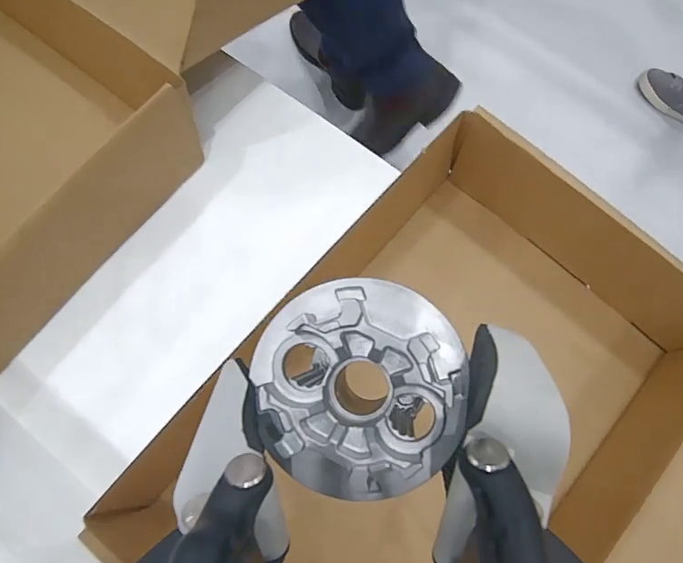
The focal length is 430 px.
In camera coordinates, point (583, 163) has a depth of 1047 mm.
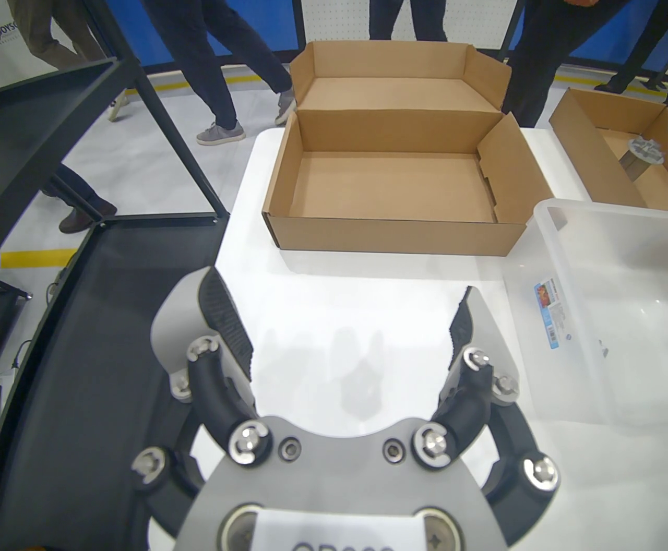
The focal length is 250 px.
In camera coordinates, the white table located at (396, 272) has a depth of 300 mm.
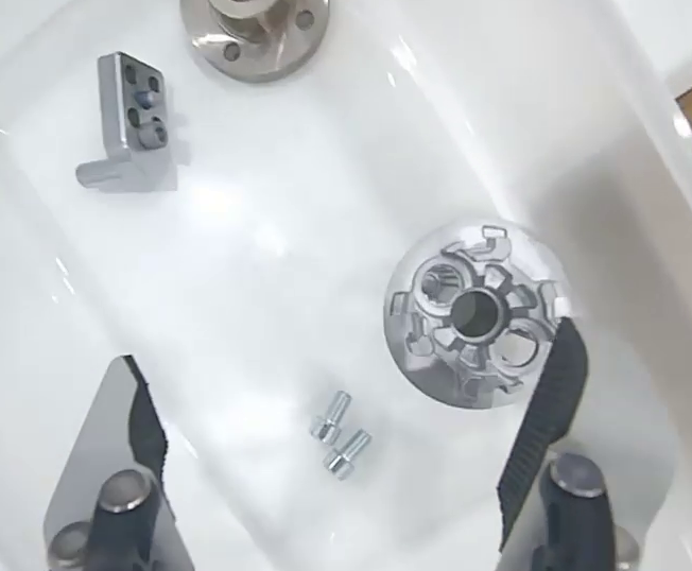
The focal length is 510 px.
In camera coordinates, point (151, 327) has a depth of 225 mm.
